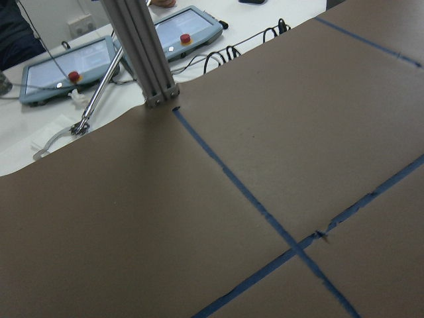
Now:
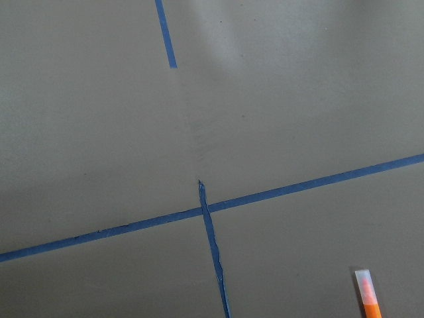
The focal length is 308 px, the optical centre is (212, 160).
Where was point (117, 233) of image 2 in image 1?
out of view
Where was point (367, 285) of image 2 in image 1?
out of view
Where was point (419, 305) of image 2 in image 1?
out of view
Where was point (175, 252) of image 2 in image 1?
out of view
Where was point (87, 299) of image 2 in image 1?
out of view
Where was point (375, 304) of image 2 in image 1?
out of view
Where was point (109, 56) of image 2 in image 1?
out of view
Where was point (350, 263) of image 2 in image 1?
out of view
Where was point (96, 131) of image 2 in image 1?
out of view
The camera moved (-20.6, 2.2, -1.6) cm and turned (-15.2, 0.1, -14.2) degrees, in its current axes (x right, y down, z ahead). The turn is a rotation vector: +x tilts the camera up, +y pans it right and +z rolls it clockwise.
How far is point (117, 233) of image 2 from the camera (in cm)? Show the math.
Same point in image 1: out of view, so can't triangulate
Depth by eye ≈ 38.7 cm
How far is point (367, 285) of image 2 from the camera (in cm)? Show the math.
Same point in image 1: out of view, so can't triangulate
Depth by eye ≈ 35.8 cm
